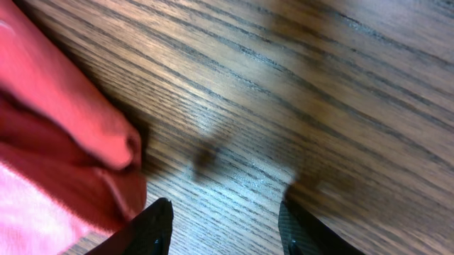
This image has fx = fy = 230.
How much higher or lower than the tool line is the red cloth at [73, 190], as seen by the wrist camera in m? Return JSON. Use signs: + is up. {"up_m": 0.007}
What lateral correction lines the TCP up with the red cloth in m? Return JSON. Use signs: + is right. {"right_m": -0.064}
